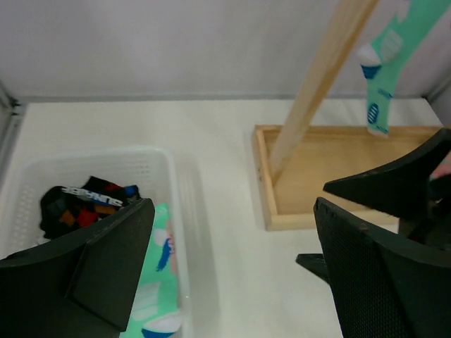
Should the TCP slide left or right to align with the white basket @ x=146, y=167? left
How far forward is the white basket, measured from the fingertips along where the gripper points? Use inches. roughly 10.4 inches
